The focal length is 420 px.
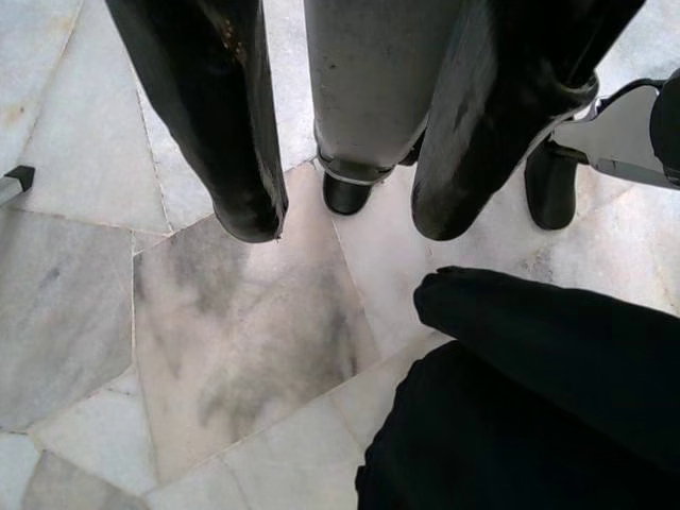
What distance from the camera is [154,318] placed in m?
0.608

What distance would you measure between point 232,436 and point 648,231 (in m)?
0.699

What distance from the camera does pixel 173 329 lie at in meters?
0.610

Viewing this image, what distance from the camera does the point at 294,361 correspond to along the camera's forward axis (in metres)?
0.621

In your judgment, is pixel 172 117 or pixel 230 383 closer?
pixel 172 117

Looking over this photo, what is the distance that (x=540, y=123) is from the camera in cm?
6.5

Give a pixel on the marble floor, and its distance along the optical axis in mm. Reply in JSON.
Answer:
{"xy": [211, 350], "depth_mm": 614}

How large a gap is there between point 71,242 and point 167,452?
0.334 meters

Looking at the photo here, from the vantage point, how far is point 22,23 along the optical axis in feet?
1.942

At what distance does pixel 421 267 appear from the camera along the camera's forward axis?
62.5 cm

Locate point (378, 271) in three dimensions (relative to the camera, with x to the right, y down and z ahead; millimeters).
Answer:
(55, 13, 623)

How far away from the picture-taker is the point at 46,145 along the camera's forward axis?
1.951 ft

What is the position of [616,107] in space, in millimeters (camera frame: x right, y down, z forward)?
(239, -134, 363)

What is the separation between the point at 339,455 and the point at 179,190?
45.4cm

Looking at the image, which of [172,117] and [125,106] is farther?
[125,106]

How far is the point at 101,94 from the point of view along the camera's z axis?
0.599 metres

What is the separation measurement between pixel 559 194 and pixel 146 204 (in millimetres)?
594
